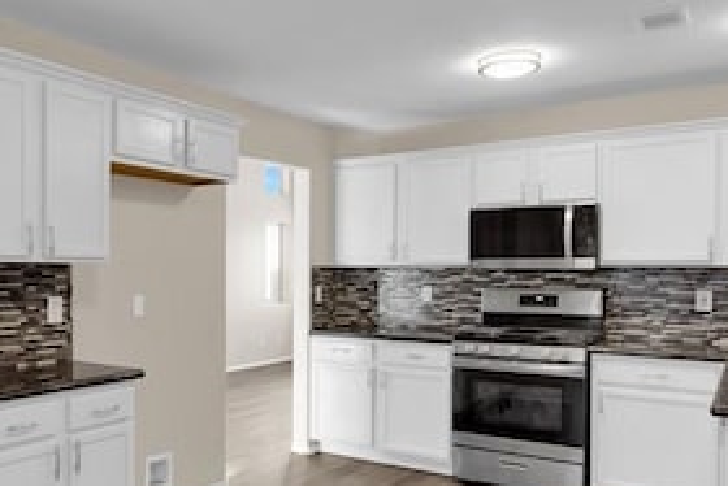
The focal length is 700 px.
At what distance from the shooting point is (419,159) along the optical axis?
212 inches

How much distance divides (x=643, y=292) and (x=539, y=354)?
2.93ft

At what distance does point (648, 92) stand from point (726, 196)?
0.90 meters

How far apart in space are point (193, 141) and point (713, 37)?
2712 millimetres

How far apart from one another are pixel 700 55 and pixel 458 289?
7.12ft

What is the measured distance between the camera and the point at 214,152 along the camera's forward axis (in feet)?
12.4

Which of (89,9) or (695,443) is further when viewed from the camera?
(695,443)

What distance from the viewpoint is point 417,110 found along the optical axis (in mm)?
5363

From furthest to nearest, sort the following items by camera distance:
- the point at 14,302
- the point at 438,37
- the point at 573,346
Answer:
the point at 573,346 > the point at 438,37 > the point at 14,302

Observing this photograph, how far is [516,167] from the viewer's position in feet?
16.6

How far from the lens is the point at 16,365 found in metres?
3.07

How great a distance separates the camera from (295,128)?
539 cm

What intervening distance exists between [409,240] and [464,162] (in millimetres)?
684

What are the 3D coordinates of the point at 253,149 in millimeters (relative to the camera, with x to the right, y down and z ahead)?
(-814, -657, 4936)

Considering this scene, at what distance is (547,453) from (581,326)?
0.96 m

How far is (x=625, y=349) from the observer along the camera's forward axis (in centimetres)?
438

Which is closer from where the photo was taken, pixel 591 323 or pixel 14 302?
pixel 14 302

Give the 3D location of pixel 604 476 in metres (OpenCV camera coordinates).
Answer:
(1.38, 1.40, 4.38)

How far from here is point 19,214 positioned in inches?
109

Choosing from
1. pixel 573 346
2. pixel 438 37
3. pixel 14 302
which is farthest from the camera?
pixel 573 346

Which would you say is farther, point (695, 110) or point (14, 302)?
point (695, 110)

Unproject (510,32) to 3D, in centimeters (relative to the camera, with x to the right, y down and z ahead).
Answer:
(70, -105, 374)

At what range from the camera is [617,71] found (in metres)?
4.54
